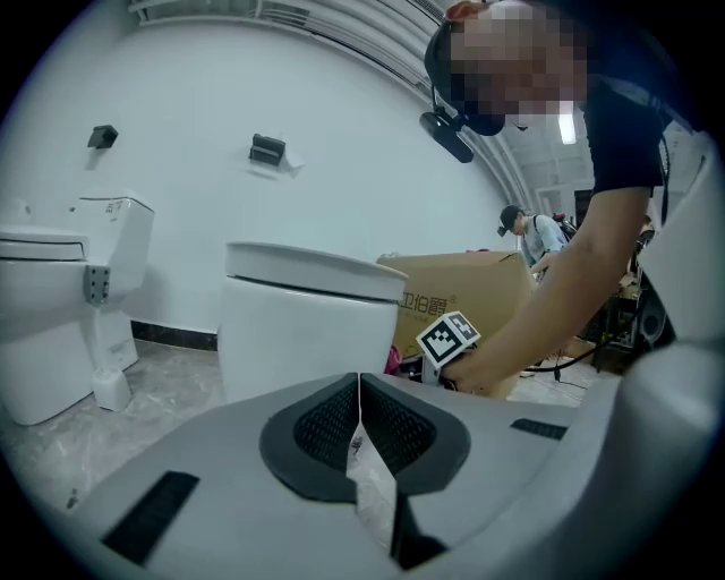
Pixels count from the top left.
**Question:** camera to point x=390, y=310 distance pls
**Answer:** 22.6cm

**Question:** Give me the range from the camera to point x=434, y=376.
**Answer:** 25.6cm

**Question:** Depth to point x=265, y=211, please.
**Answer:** 74.3cm

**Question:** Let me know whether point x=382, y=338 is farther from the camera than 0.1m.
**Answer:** Yes

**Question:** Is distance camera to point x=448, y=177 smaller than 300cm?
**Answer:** Yes

